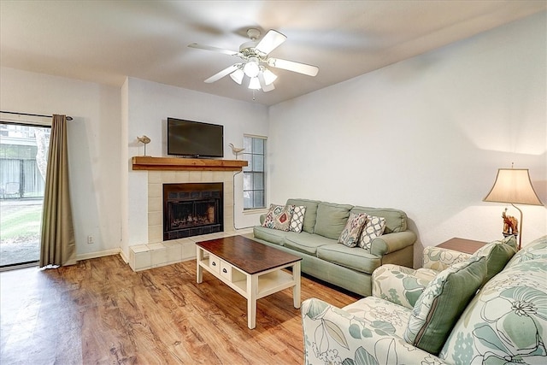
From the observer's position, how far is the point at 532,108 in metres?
2.31

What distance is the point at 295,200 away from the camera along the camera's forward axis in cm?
441

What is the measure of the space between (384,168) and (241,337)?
259 cm

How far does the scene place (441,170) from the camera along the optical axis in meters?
2.89

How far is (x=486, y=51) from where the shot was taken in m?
2.54

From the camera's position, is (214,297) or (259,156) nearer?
(214,297)

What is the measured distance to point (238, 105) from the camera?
4.88m

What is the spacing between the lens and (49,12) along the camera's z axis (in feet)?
7.23

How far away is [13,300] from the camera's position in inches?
106

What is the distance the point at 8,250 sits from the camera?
3582 mm

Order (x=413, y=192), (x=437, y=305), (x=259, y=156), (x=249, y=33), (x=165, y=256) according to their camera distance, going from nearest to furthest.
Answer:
(x=437, y=305) < (x=249, y=33) < (x=413, y=192) < (x=165, y=256) < (x=259, y=156)

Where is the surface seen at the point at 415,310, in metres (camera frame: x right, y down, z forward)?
(0.60, 0.54, 1.10)

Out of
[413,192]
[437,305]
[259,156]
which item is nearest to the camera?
[437,305]

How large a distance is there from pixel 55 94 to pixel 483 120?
5346mm

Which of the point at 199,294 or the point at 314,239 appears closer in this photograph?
the point at 199,294

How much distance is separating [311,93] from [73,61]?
3317 mm

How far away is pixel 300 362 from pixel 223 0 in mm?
2751

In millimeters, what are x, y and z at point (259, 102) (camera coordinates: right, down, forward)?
(-271, -1545, 5012)

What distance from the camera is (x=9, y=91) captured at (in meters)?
3.42

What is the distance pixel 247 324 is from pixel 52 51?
3580mm

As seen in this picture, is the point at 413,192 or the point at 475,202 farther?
the point at 413,192

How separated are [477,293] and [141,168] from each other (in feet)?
12.9

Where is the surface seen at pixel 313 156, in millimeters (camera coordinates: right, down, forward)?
(669, -446, 4387)
